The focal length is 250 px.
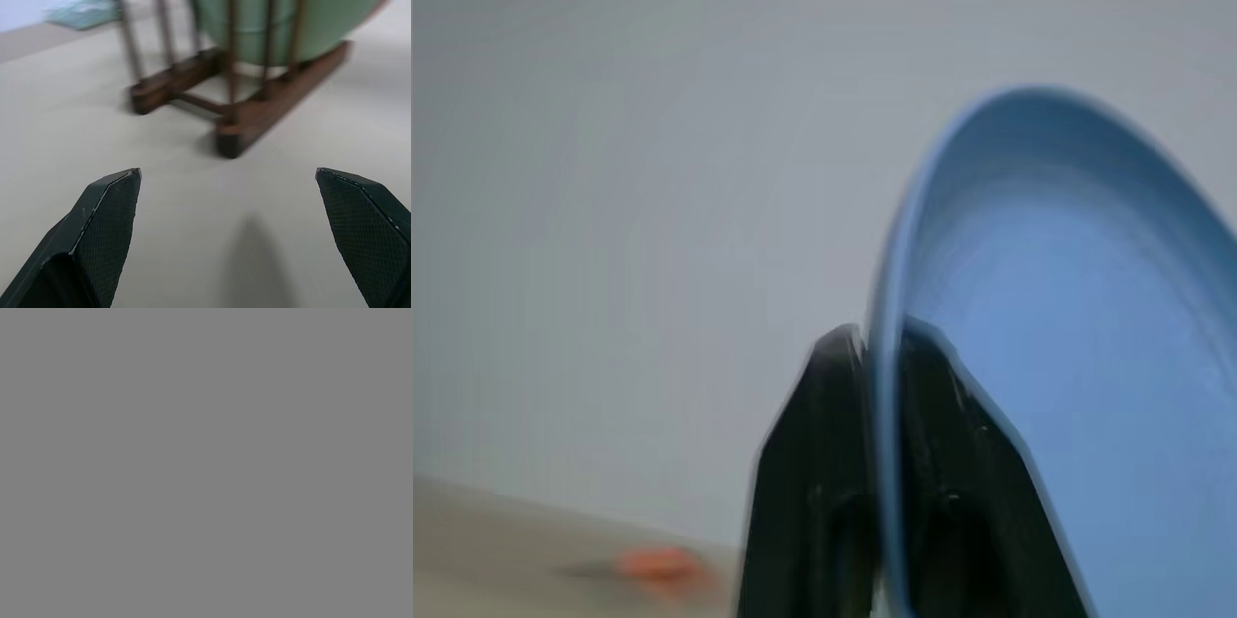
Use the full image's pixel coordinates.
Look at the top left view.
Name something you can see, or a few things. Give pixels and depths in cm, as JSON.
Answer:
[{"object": "rack", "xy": [257, 116], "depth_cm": 16.8}, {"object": "green plate", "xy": [282, 25], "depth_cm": 17.3}]

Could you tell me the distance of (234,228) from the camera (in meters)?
0.128

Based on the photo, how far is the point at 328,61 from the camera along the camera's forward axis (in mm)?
230

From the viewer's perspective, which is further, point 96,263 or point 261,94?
point 261,94

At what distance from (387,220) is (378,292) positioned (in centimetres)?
1.9

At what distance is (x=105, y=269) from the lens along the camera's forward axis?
6.8 centimetres

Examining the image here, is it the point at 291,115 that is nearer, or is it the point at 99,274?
the point at 99,274

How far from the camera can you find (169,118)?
0.213 m

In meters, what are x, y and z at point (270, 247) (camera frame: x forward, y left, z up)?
(0.118, -0.031, -0.043)

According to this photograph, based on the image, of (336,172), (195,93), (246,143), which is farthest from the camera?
(195,93)

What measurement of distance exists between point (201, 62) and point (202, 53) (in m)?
0.019

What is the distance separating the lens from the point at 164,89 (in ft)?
0.724

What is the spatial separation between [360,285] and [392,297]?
12mm

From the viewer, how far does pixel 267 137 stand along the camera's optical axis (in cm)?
18.6

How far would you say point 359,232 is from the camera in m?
0.074

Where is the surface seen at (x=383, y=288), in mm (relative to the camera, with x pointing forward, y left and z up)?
(64, -45, -34)

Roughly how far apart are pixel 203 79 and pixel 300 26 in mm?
107

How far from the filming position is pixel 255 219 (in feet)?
0.430
